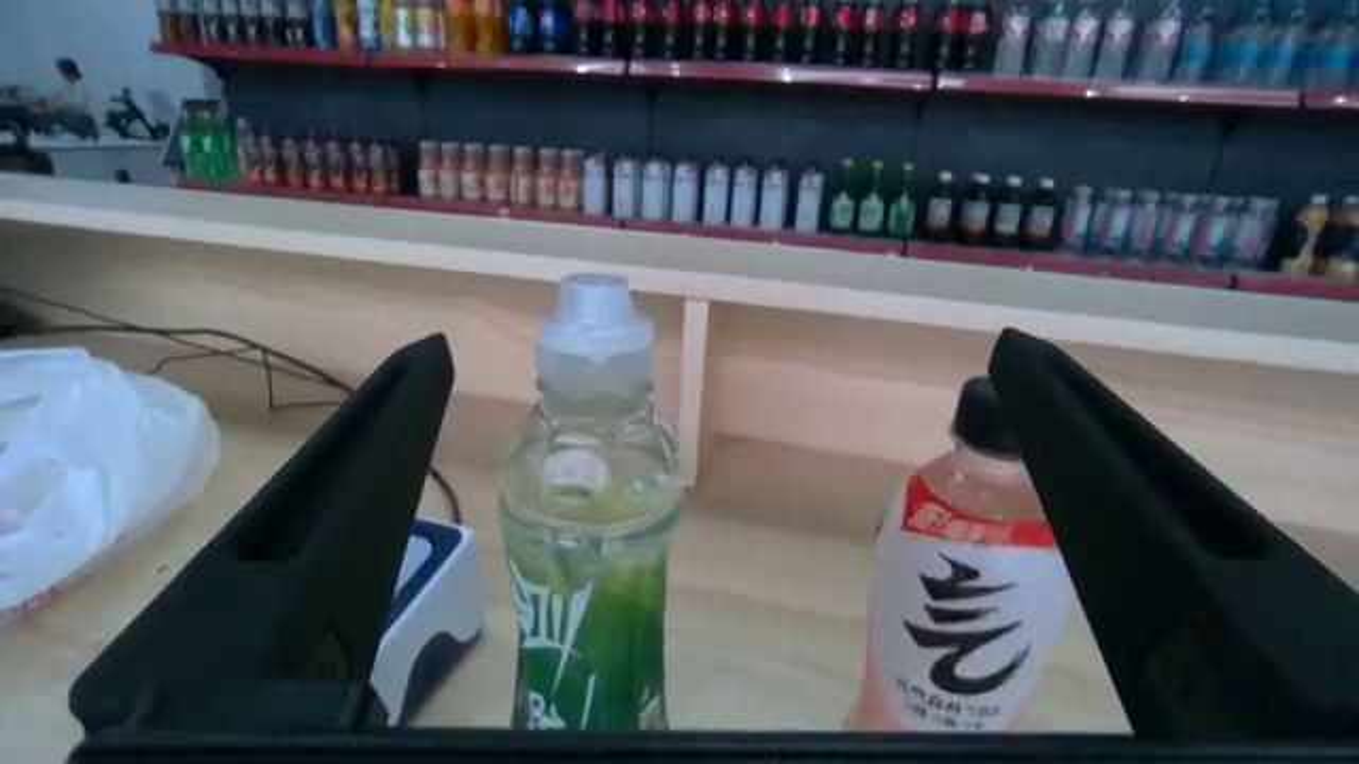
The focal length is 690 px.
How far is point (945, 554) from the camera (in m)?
0.266
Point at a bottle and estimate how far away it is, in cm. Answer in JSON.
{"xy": [591, 463], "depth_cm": 25.8}
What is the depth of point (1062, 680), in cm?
41.1
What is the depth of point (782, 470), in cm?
60.1
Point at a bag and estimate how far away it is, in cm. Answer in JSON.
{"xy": [111, 438], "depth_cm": 46.5}
